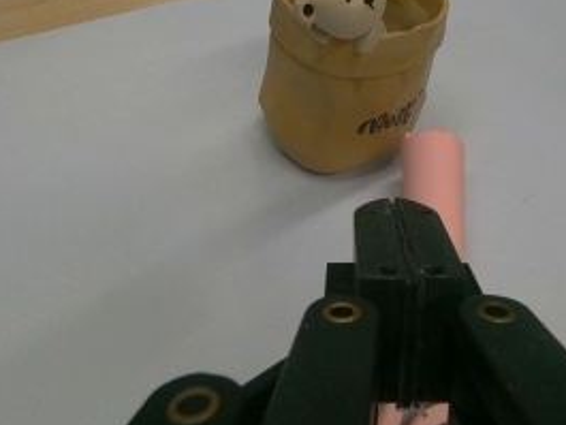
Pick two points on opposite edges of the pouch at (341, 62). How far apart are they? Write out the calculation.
True size ~ 7.4 cm
Edge pixels: (268, 50), (428, 77)
Size in pixels = sqrt((428 - 268)**2 + (77 - 50)**2) = 162 px
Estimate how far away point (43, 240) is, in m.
0.197
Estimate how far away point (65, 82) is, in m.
0.255
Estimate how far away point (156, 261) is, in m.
0.197
